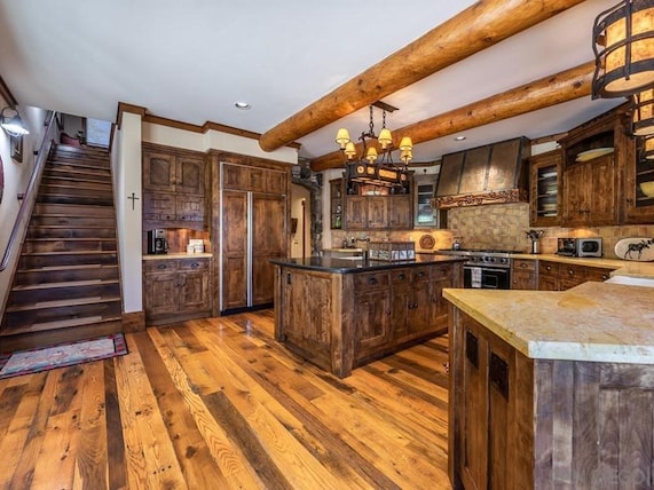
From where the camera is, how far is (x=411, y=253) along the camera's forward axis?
356 cm

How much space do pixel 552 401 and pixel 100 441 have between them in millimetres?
2352

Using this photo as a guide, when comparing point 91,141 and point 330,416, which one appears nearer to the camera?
point 330,416

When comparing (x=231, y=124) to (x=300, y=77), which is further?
(x=231, y=124)

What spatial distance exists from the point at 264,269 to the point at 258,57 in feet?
10.3

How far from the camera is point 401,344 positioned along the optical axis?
323 cm

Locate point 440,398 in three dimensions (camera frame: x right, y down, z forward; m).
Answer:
(0.85, 1.16, 2.33)

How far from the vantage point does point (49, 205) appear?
484 cm

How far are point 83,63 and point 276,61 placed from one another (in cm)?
183

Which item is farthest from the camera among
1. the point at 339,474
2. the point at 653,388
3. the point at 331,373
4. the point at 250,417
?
the point at 331,373

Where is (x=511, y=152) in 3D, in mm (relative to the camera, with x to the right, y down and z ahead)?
(2931, -1464, 4904)

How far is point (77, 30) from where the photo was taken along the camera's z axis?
2430mm

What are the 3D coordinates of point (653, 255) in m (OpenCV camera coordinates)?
(3.69, 0.12, 3.48)

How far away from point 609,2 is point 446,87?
133 centimetres

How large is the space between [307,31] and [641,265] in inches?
155

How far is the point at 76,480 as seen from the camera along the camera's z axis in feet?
5.17

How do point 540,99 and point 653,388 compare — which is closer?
point 653,388

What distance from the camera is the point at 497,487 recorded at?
1.07 meters

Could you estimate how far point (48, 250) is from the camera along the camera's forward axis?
4313 mm

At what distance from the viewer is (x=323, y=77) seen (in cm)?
306

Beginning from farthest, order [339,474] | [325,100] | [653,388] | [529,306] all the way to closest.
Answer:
[325,100]
[339,474]
[529,306]
[653,388]

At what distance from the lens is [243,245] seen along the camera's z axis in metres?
4.86

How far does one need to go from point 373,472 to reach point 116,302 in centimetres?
379
